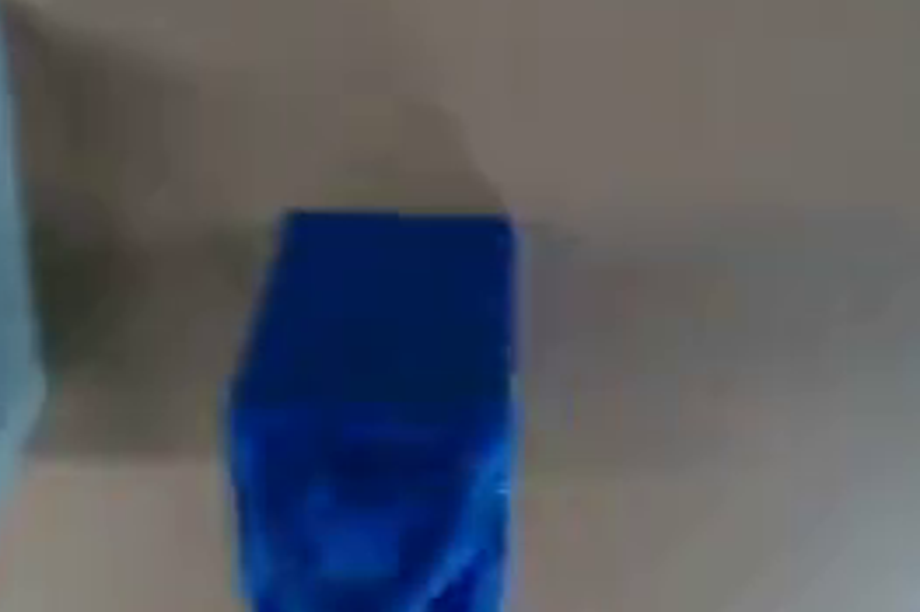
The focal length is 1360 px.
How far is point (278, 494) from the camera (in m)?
0.208
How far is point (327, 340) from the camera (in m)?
0.227
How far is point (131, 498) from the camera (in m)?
0.307
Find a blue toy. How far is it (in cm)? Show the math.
Location: (372, 407)
Opposite edges: (229, 447), (512, 447)
Size in the image = 512 − 229 = 283 px
True size ≈ 4.4 cm
Depth = focal length × true size / size in the image = 1360 × 4.4 / 283 = 21.1 cm
